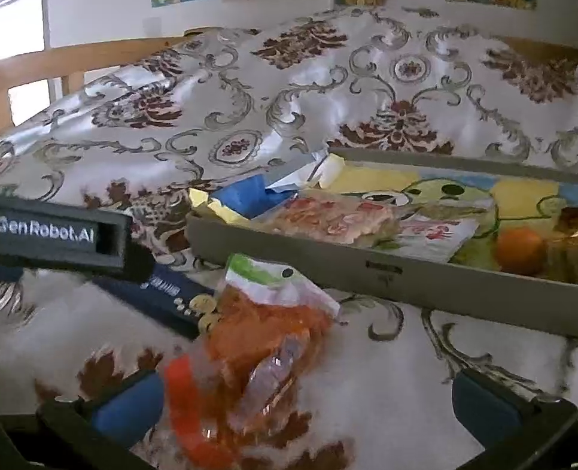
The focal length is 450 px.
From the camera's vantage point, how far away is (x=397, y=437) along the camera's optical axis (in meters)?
0.183

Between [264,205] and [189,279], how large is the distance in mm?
153

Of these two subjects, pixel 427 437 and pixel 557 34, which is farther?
pixel 557 34

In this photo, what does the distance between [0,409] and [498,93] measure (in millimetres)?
673

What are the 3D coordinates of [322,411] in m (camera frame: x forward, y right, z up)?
(0.204, 0.016, -0.085)

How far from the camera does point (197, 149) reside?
0.561 m

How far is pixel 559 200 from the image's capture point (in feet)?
1.278

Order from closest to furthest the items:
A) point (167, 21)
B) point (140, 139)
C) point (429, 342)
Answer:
point (429, 342) < point (140, 139) < point (167, 21)

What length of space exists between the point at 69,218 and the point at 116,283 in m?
0.152

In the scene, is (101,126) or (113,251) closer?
(113,251)

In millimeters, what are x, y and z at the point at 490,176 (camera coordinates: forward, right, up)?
(447, 216, 66)

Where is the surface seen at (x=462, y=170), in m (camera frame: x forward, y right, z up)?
(0.467, 0.191, 0.074)

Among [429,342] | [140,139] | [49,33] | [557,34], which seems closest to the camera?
[429,342]

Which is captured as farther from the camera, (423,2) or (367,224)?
(423,2)

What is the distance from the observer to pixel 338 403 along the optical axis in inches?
8.16

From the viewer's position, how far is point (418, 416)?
19.3 centimetres

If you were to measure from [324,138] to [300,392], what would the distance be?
1.329 feet

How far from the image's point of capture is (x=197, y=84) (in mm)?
677

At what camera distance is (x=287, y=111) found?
1.953ft

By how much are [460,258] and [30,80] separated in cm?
68.6

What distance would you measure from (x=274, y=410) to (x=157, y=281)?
123 mm

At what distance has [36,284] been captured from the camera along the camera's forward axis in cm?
27.5

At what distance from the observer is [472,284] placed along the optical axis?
24.0cm
